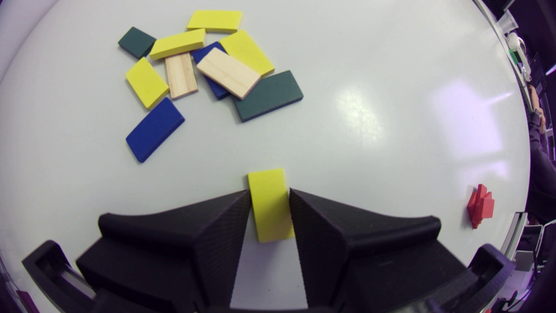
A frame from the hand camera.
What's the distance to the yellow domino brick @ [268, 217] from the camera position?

The camera is 4.7 inches from the yellow domino brick @ [268, 217].

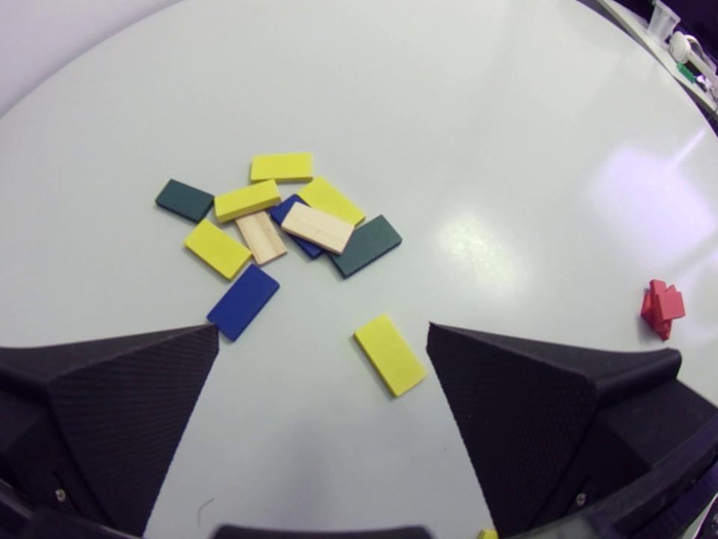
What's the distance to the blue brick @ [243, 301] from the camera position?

The camera is 7.2 inches from the blue brick @ [243, 301].

